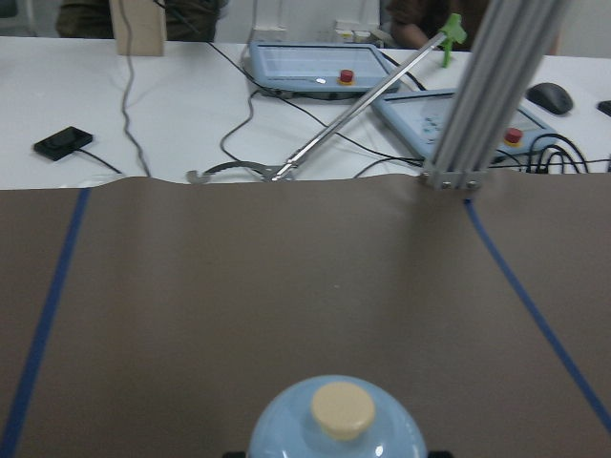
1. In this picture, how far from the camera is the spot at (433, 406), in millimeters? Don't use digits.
Three hundred eight millimetres
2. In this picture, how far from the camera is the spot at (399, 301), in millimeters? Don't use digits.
Three hundred seventy-five millimetres
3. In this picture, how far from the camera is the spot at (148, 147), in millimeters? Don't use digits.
Six hundred fifty-four millimetres
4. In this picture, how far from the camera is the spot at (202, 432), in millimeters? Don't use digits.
Two hundred eighty millimetres
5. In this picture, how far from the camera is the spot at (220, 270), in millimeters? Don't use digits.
Three hundred seventy-eight millimetres
